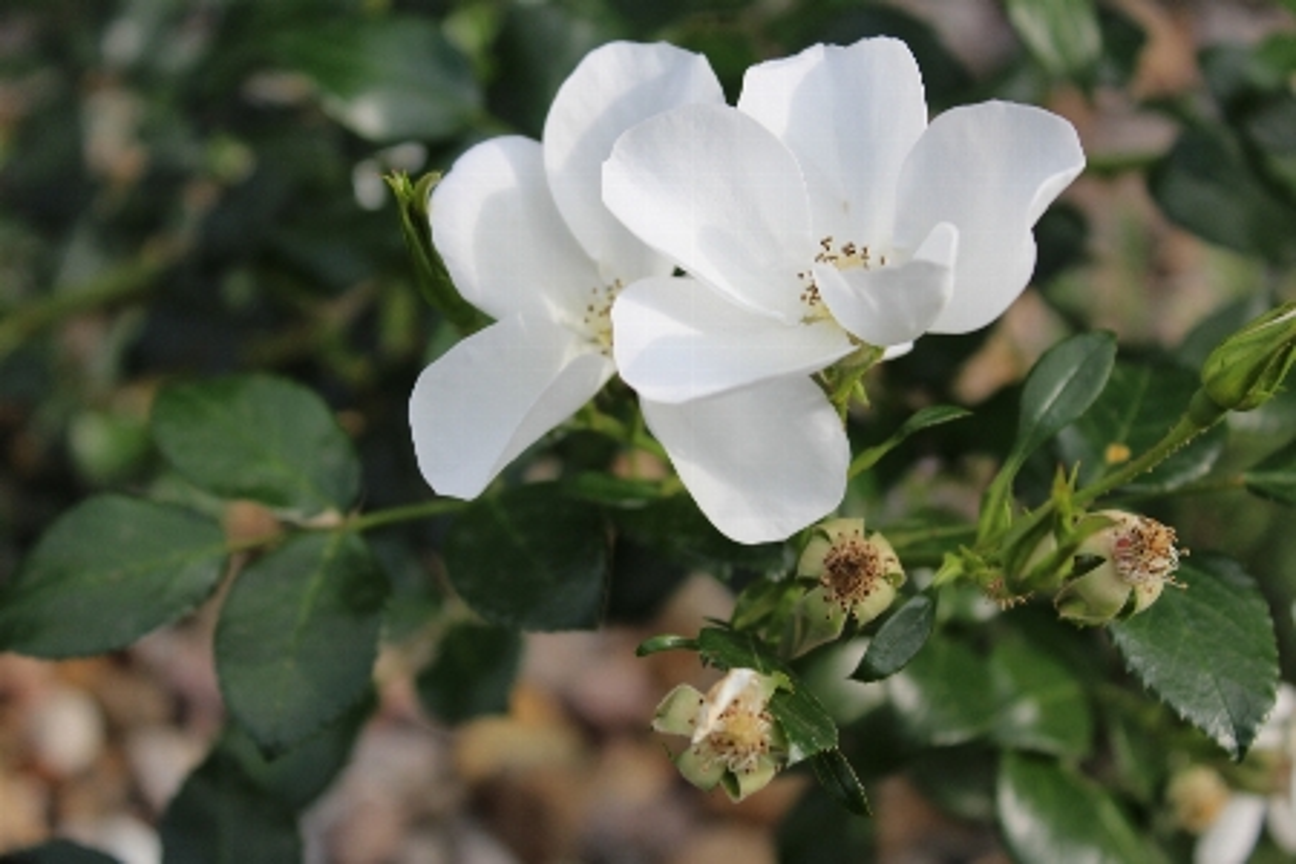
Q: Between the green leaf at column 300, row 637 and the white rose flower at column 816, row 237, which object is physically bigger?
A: The white rose flower
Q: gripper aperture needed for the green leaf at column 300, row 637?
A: 2.3 cm
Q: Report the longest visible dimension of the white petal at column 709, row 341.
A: 2.8 cm
